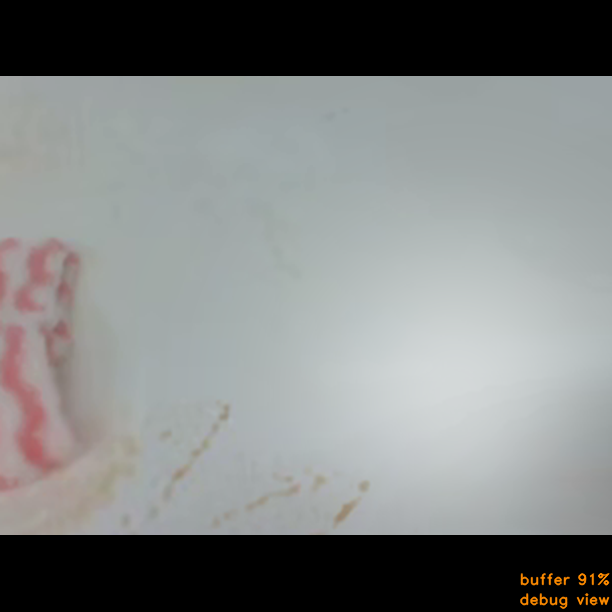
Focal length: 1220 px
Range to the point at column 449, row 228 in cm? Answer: About 37.1cm.
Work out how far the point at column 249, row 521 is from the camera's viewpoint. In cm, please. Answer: About 29.1cm.
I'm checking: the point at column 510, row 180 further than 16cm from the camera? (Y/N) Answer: Y.
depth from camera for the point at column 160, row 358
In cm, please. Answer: About 33.6cm.
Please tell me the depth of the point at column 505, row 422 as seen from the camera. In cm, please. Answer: About 31.0cm.
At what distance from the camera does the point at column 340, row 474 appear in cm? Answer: About 30.0cm.
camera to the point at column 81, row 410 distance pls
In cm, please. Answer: About 32.3cm.
